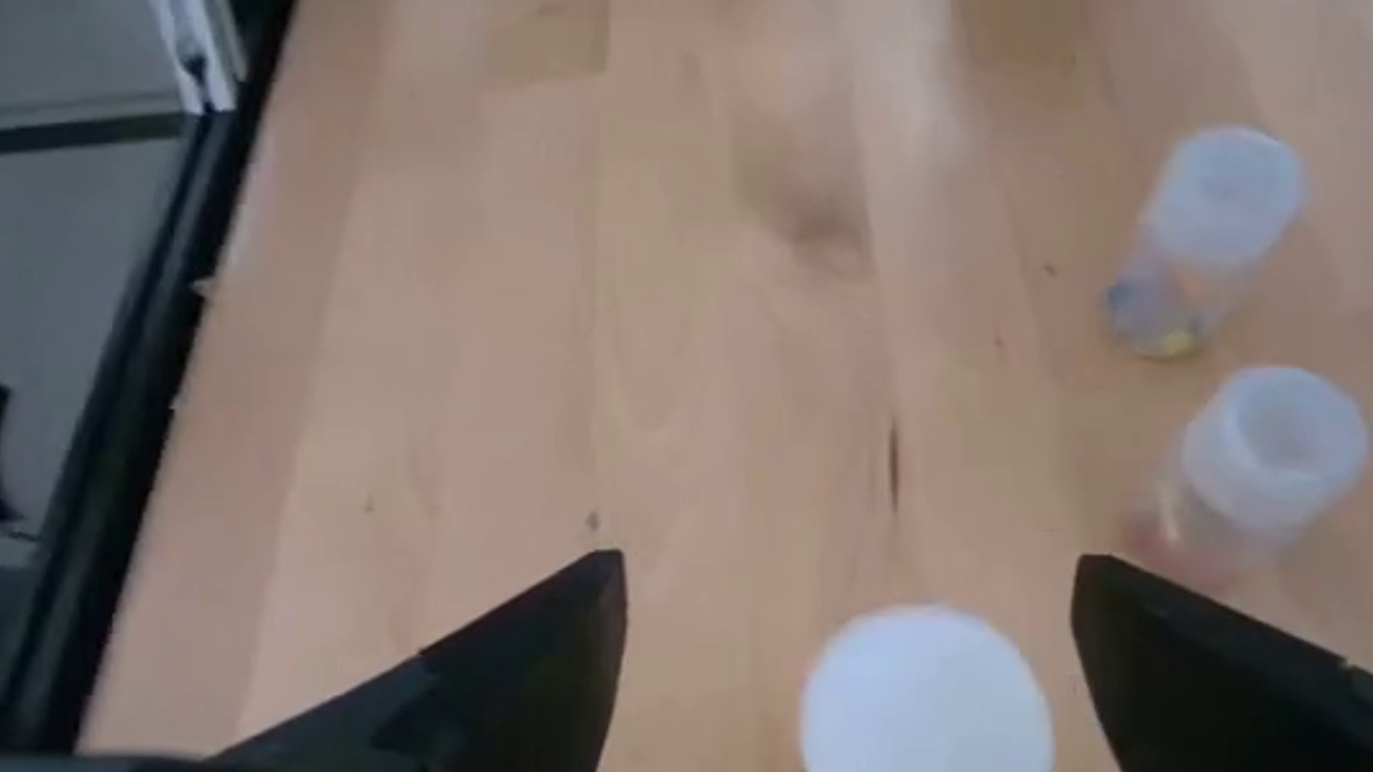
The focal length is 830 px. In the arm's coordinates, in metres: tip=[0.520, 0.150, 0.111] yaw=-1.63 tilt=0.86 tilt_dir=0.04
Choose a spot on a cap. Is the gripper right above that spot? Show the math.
Cap: at (926, 729)
Spot straight below the gripper: (857, 683)
Offset right in the image ≈ 0.012 m
Offset up in the image ≈ -0.008 m
Image right, in the arm's axes = (cos(yaw), sin(yaw)) = (cos(-1.63), sin(-1.63)) = (-0.059, -0.998)
Image up, in the arm's axes = (-sin(yaw), cos(yaw)) = (0.998, -0.059)
Move = offset right × image right + offset up × image up = 0.012 × (-0.059, -0.998) + (-0.008) × (0.998, -0.059) = (-0.009, -0.012) m
Goal = tip + move = (0.520, 0.150) + (-0.009, -0.012) = (0.511, 0.138) m
Distance to move = √((-0.009)² + (-0.012)²) = 0.015 m
Lined up (within 0.02 m)? 0.015 < 0.02, so yes
